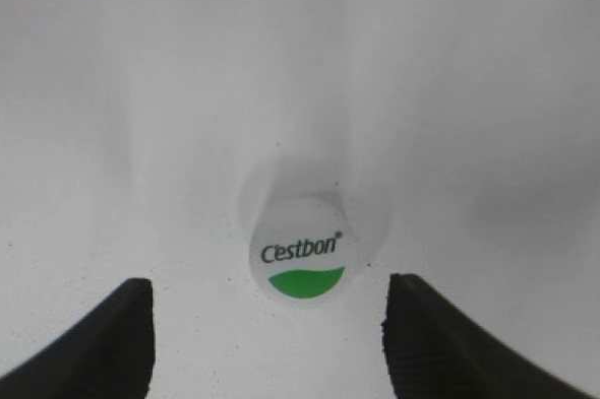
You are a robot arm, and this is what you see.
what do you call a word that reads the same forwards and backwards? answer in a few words a palindrome
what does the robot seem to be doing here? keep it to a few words reaching down to grab a bottle
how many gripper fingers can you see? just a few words two dark fingers
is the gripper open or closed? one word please open
